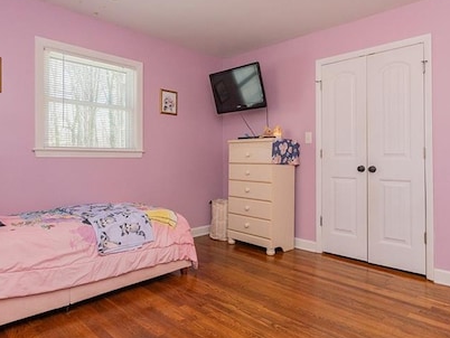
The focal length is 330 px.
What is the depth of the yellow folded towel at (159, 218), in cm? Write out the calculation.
Opposite edges: (145, 210), (177, 220)
Real span: about 28.2 cm
Span in pixels = sqrt((177 - 145)^2 + (220 - 210)^2) = 34 px
Depth = focal length * real span / span in pixels = 330 * 28.2 / 34 = 273.7 cm
